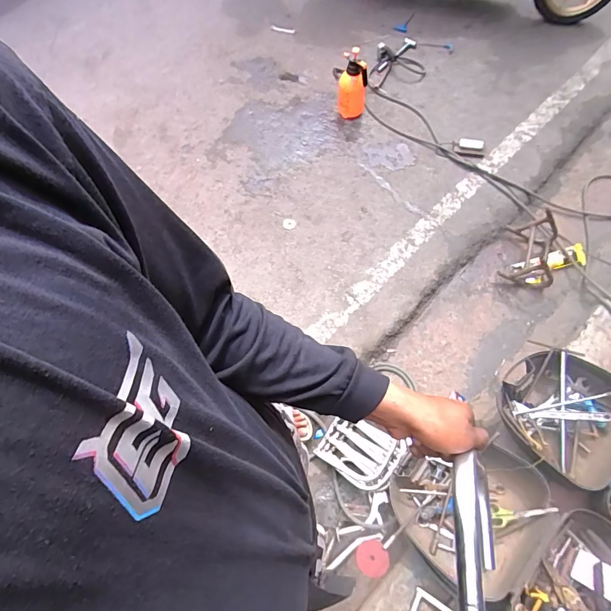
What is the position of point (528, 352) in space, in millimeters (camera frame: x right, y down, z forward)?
(772, 163, 1318)

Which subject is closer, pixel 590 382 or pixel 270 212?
pixel 590 382

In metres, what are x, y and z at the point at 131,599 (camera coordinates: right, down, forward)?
(-0.074, 0.125, 0.163)

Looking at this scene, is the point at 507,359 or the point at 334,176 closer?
the point at 507,359

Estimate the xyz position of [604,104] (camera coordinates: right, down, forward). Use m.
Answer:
(1.588, -1.067, 2.027)

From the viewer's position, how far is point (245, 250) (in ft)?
5.588

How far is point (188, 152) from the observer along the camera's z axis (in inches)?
78.93

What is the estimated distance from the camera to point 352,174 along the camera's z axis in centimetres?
189.8

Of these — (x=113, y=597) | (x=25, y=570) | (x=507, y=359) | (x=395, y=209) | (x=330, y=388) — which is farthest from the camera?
(x=395, y=209)

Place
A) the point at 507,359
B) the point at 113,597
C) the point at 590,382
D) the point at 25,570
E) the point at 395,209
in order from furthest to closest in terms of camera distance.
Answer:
the point at 395,209 > the point at 507,359 > the point at 590,382 > the point at 113,597 > the point at 25,570

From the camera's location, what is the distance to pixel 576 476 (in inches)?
44.74

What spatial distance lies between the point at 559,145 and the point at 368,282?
1.211 meters

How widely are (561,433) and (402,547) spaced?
2.041ft

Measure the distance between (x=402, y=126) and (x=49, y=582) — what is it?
7.139 ft

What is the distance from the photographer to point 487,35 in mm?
2206

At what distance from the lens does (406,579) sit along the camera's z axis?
112.9 cm

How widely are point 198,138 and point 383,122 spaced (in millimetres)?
999

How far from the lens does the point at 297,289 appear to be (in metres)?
1.626

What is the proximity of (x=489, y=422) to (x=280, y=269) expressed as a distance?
100.9cm

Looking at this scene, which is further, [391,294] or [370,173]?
[370,173]

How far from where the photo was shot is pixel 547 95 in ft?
6.621

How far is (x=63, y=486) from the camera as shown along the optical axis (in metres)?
0.138

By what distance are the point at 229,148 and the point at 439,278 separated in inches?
50.06
